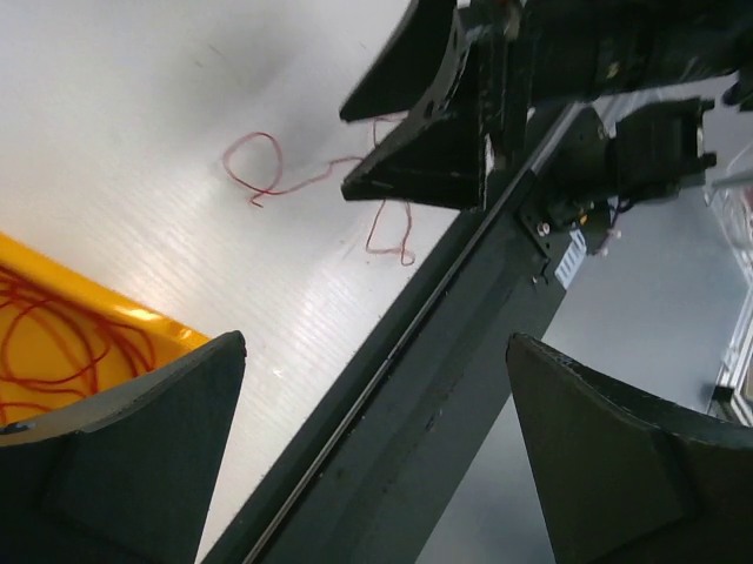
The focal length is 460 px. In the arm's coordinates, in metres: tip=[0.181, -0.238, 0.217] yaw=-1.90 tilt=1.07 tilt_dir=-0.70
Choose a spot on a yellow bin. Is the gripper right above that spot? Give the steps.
Yellow bin: at (77, 340)
Spot straight below the gripper: (216, 330)
Gap right in the picture ≈ -0.081 m
Gap up in the picture ≈ -0.004 m
Picture right, in the arm's axes = (cos(yaw), sin(yaw)) = (cos(-1.90), sin(-1.90)) = (-0.323, -0.946)
Picture up, in the arm's axes = (-sin(yaw), cos(yaw)) = (0.946, -0.323)
Move = gap right × picture right + gap up × picture up = -0.081 × (-0.323, -0.946) + (-0.004) × (0.946, -0.323) = (0.022, 0.078) m
Goal = tip + move = (0.181, -0.238) + (0.022, 0.078) = (0.203, -0.160) m
Length of the move = √(0.022² + 0.078²) = 0.081 m
Lined up (within 0.02 m)? 0.081 ≥ 0.02, so no
